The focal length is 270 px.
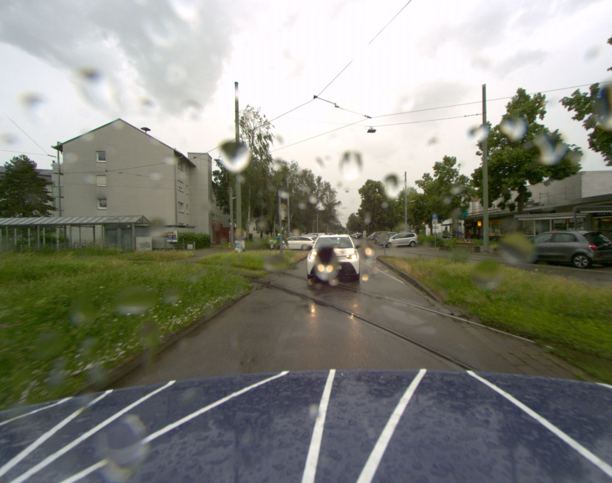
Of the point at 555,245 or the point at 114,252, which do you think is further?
the point at 114,252

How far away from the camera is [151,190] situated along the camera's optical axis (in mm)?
32826

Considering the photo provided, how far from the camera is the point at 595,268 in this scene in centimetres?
967

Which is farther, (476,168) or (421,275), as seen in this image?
(476,168)

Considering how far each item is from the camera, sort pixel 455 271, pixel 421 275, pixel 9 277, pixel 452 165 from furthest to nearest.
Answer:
pixel 452 165, pixel 9 277, pixel 421 275, pixel 455 271

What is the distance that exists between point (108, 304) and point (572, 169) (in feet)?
85.2

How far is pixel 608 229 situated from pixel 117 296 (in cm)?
3147

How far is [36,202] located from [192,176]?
3724 cm

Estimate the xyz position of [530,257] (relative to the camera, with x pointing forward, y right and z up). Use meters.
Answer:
(11.50, 10.58, -0.75)

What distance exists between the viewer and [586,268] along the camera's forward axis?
9333 millimetres

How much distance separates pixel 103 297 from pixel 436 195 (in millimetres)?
41949

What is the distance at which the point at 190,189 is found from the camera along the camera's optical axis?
128 ft

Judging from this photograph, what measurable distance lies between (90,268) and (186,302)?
952cm

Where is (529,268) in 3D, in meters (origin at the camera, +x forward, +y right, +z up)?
(10.76, 9.81, -1.19)

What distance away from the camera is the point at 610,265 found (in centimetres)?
960

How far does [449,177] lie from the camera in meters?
32.8

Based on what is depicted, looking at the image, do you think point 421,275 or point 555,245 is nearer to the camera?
point 421,275

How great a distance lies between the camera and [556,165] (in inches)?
767

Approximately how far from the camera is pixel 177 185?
1323 inches

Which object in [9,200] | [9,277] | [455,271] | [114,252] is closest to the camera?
[455,271]

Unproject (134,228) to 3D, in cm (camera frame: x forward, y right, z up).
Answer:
(2440, -1434, 111)

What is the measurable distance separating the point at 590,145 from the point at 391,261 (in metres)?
13.7

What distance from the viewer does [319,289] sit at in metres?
8.05
